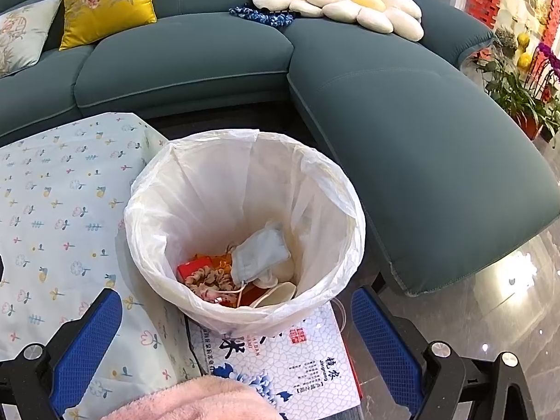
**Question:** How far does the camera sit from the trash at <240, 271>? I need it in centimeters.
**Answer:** 40.5 cm.

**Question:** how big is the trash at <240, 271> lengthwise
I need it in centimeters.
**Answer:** 9.6 cm.

